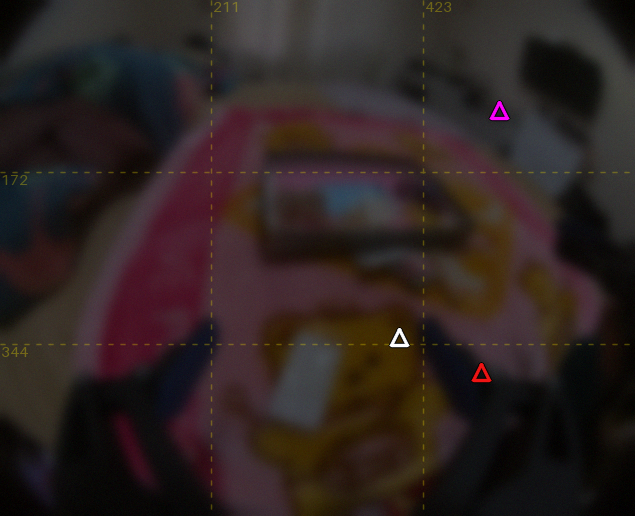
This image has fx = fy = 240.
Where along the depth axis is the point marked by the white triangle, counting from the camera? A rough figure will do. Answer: approx. 21 centimeters
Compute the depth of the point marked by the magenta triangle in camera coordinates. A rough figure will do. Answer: approx. 139 centimeters
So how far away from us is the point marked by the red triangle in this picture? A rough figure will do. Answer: approx. 6 centimeters
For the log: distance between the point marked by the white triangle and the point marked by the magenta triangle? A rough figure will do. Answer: approx. 232 centimeters
